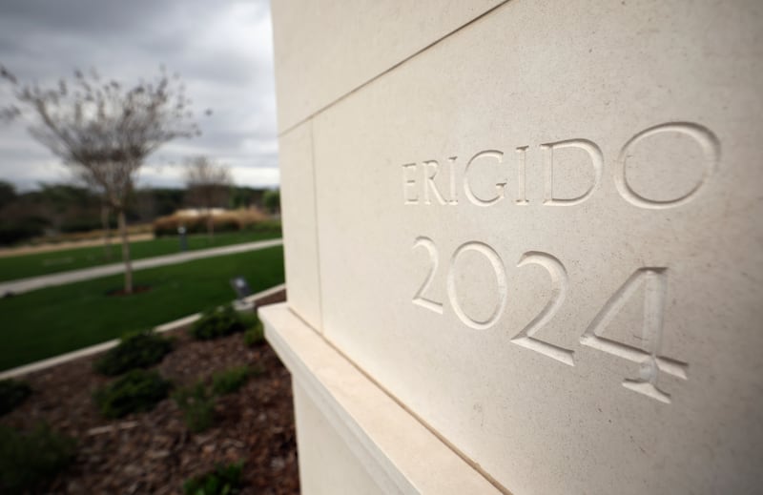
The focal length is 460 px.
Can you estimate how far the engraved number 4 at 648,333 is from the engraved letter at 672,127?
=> Roughly 17.9 cm.
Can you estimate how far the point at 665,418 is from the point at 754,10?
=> Roughly 33.8 cm.
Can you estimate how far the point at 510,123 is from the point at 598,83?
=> Roughly 9.4 cm.
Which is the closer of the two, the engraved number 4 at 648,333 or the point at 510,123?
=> That would be the engraved number 4 at 648,333.
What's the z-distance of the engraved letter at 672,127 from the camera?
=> Close to 38.9 cm.
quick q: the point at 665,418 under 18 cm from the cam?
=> No.
